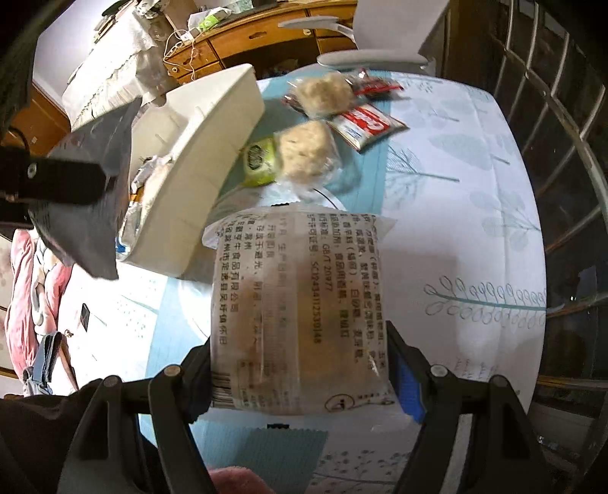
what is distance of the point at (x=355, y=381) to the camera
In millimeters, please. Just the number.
77

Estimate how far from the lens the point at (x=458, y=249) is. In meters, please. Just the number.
0.185

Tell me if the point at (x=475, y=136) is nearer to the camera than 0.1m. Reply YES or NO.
NO

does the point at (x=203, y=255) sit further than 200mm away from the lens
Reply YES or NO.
YES

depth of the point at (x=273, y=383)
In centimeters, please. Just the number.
7.6

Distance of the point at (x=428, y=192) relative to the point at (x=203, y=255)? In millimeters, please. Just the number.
256

